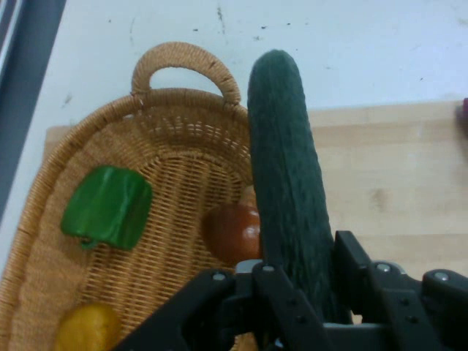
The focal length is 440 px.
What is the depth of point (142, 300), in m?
0.455
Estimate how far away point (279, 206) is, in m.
0.176
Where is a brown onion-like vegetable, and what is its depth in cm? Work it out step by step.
Position in the image: (229, 226)
Endpoints: (229, 204), (232, 263)
Span in the image = √((232 − 229)² + (263 − 204)²) = 59 px
Actual span ≈ 5.5 cm
Depth = focal length × actual span / span in the image = 440 × 5.5 / 59 = 41.0 cm
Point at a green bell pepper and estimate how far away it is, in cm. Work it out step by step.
Position in the image: (107, 208)
Endpoints: (71, 198), (146, 220)
Span in the image = √((146 − 71)² + (220 − 198)²) = 78 px
Actual span ≈ 7.7 cm
Depth = focal length × actual span / span in the image = 440 × 7.7 / 78 = 43.4 cm
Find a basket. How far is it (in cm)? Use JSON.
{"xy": [180, 137], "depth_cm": 49.0}
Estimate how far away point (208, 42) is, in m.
0.530
